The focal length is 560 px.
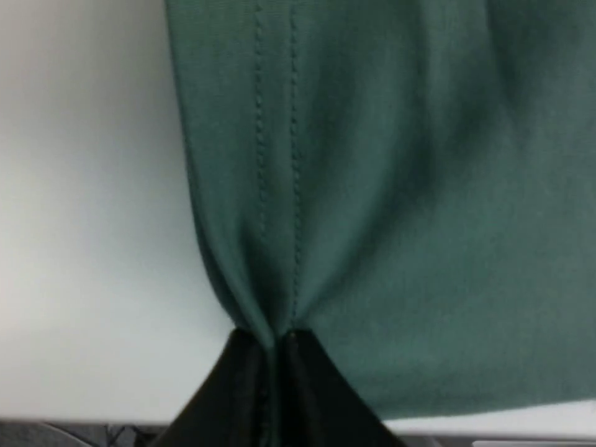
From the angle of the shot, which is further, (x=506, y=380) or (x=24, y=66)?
(x=506, y=380)

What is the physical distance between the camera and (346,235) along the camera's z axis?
0.421ft

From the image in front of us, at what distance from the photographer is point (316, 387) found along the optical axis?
9.0 centimetres

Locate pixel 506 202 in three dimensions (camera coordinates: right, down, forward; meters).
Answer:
(0.047, -0.005, 0.131)

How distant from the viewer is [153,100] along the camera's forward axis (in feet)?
0.38

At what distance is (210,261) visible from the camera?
0.13 metres

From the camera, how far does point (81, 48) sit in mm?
109

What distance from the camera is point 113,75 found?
0.11 m

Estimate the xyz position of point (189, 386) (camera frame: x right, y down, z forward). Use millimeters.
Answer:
(-29, 44, 148)

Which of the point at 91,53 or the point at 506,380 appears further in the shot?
the point at 506,380

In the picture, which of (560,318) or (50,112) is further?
(560,318)

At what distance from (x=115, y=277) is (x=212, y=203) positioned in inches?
1.25

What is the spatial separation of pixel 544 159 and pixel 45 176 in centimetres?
11.1

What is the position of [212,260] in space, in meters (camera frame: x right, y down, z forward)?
(-0.020, 0.009, 0.130)

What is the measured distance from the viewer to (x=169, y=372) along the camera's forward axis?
0.15 metres

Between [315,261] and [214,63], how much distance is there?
4.8cm

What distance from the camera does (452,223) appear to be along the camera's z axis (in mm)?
130

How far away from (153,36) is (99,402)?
98 mm

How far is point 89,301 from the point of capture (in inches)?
5.30

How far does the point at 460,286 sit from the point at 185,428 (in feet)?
0.27

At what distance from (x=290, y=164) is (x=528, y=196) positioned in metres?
0.06
